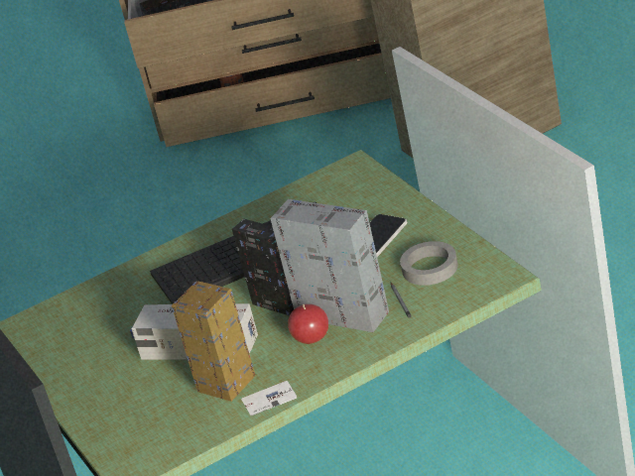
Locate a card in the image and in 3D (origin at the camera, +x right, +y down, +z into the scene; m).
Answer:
[269,398], at (-0.082, 0.275, 3.042)

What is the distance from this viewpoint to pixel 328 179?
358.9 cm

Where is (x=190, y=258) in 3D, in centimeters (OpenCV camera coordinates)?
(-24.6, 3.9, 342.2)

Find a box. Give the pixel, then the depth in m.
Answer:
(262, 266), 3.193 m

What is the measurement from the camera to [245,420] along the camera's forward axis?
3005 mm

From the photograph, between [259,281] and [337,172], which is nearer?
[259,281]

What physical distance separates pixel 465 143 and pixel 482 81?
1117mm

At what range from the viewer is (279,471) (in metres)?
3.838

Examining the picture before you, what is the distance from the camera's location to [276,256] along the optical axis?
3153 millimetres

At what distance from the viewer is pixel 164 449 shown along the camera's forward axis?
9.793 ft

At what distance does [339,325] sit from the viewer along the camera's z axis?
3.170 metres

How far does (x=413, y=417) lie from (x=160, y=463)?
1051 mm

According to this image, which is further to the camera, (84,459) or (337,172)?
(337,172)

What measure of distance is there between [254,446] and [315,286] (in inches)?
34.56

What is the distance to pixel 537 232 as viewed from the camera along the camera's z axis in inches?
133.14

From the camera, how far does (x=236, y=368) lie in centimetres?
305.1

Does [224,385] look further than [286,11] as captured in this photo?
No

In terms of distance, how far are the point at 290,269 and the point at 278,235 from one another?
7.3 centimetres

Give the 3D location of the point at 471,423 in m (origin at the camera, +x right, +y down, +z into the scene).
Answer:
(0.334, 0.403, 3.840)
